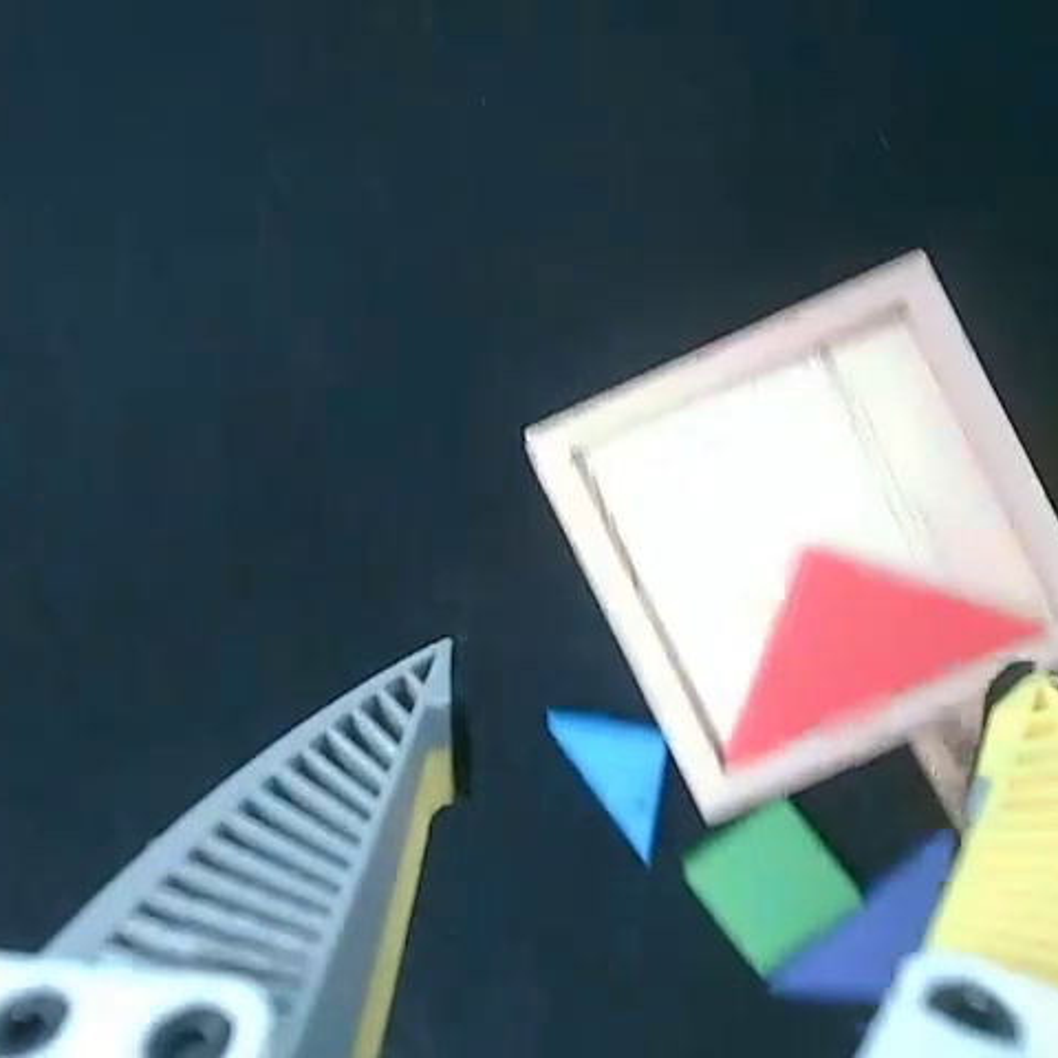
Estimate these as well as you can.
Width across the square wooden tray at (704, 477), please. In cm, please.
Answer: About 12.1 centimetres across.
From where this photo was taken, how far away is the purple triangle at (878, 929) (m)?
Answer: It's roughly 0.276 metres from the lens.
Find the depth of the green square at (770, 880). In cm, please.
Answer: About 27.5 centimetres from the camera.
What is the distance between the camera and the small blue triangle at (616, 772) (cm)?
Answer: Somewhere near 28.1 centimetres.
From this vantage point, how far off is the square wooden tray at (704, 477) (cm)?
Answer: It's roughly 28.3 centimetres from the lens.
